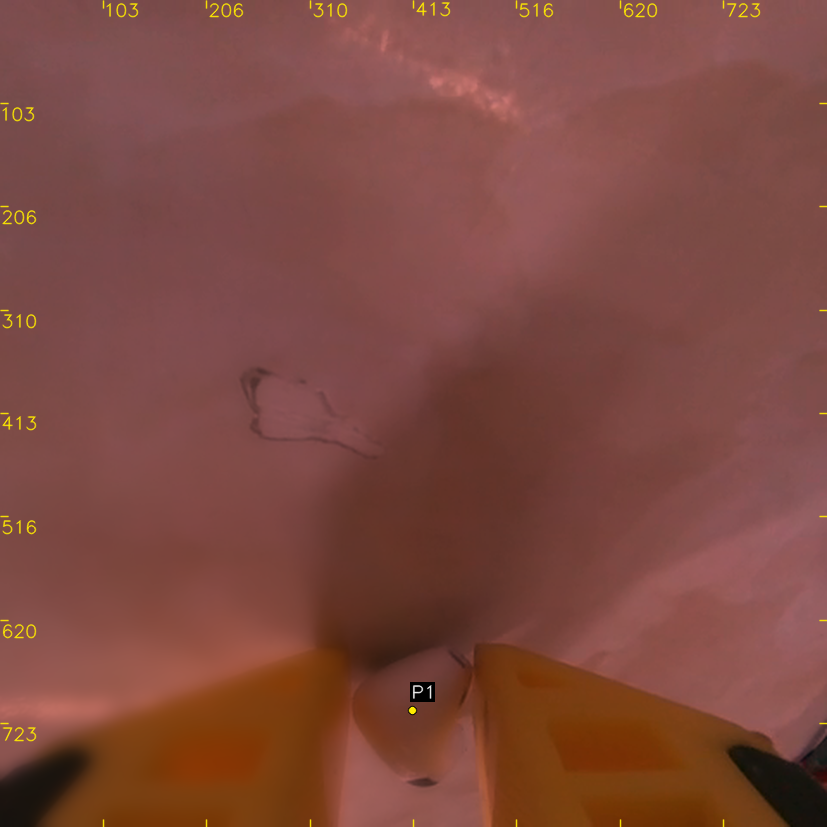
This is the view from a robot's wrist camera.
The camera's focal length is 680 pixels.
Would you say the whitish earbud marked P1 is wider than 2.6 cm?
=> no
